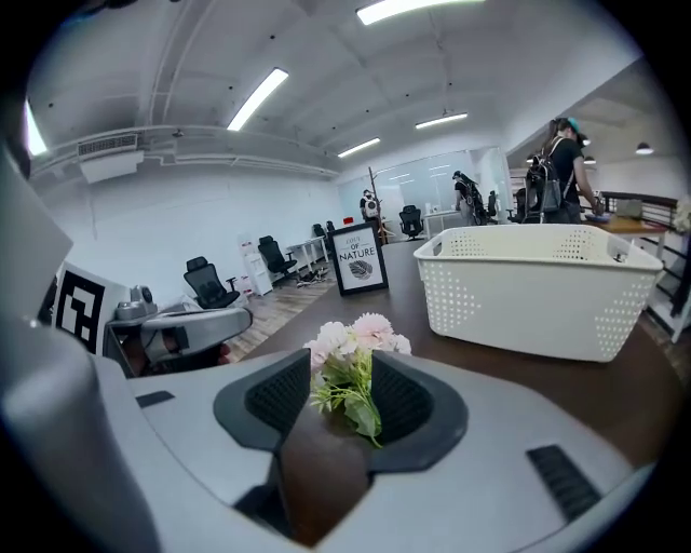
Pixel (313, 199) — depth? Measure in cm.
480.4 centimetres or so.
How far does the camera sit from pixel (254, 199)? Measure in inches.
Approximately 131.6 inches.
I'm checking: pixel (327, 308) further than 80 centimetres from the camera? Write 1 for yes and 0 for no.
0
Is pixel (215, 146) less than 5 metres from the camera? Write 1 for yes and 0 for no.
1
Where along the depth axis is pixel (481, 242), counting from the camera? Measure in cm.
It's roughly 32.1 centimetres from the lens.
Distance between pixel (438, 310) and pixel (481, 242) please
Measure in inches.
~9.6 inches
